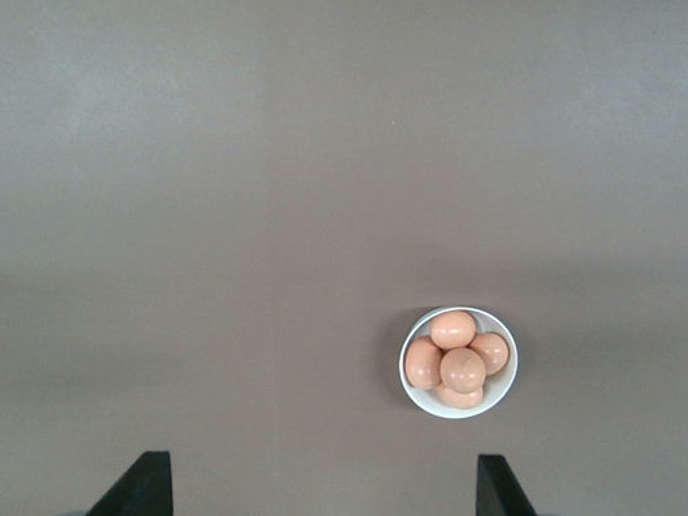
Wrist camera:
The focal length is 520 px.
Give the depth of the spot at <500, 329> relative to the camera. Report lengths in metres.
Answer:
Looks like 0.521 m.
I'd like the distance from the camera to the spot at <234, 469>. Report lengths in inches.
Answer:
The spot at <234, 469> sits about 22.9 in away.
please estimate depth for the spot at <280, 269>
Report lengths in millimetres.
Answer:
Estimated at 539 mm.
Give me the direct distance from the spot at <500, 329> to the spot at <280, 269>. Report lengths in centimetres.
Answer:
I get 23.3 cm.
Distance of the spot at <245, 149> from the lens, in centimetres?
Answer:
Looks like 51.8 cm.
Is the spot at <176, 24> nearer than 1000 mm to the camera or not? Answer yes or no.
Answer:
yes
